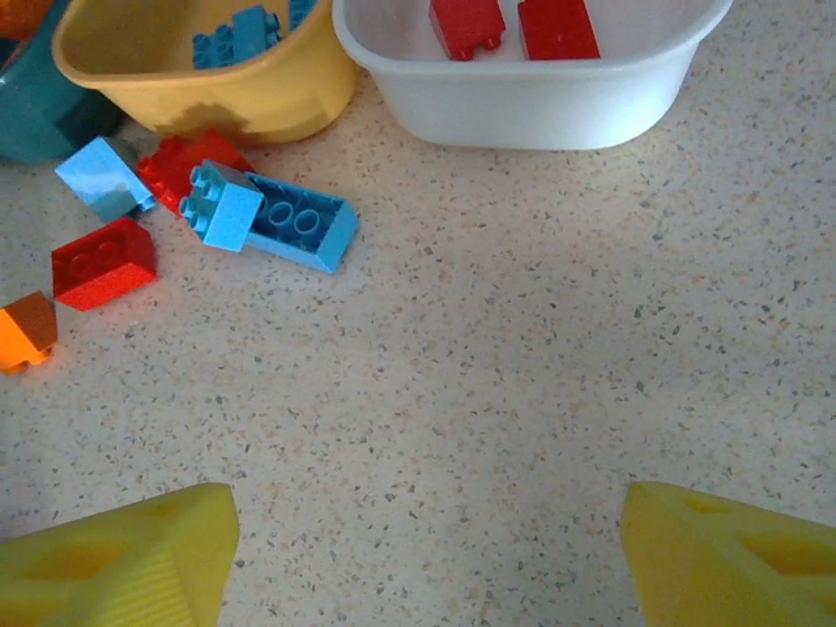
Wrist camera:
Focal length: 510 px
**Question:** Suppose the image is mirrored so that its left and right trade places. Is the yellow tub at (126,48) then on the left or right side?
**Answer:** right

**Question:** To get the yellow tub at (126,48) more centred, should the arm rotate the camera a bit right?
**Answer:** no

